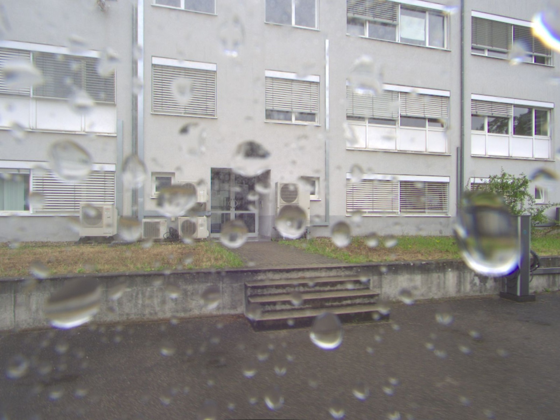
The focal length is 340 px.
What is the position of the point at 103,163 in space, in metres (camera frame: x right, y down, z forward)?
(-5.04, -1.27, 9.56)

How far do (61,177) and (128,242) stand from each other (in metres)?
2.81

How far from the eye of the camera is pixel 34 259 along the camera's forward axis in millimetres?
5866

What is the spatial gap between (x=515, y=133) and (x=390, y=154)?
229 inches

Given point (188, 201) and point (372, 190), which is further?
point (372, 190)

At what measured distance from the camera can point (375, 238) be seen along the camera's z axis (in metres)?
10.2

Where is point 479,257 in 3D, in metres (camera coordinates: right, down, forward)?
(3.94, 0.91, 6.98)

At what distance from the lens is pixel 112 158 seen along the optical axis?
963 centimetres

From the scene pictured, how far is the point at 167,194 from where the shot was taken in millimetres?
10189

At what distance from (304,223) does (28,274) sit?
24.6 feet

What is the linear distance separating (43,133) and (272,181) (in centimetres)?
659

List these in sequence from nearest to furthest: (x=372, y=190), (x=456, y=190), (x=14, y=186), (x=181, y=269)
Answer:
(x=181, y=269), (x=14, y=186), (x=372, y=190), (x=456, y=190)

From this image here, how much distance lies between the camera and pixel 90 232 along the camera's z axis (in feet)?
29.5

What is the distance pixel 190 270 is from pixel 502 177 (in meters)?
10.6

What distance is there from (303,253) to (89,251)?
4.62 meters

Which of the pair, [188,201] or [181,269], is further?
[188,201]

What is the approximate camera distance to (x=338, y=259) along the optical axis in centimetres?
660

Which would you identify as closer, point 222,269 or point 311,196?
point 222,269

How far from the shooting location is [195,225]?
9820mm

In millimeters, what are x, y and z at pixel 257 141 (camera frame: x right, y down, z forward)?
(-716, -2095, 10906)

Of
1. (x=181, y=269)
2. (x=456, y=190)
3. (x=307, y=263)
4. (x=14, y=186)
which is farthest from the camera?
(x=456, y=190)

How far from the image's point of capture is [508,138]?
14.2 meters

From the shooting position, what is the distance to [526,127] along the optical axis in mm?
16437
